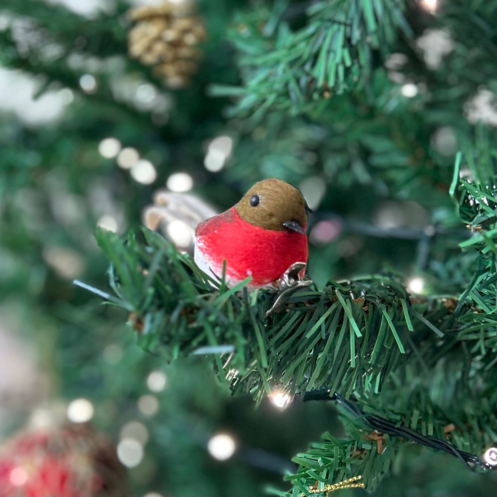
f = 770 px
<question>Need depth of the red breasted bird ornament at x=256, y=235 from the camera. Report lengths in cm. Round it.</question>
<answer>I'd say 29 centimetres.</answer>
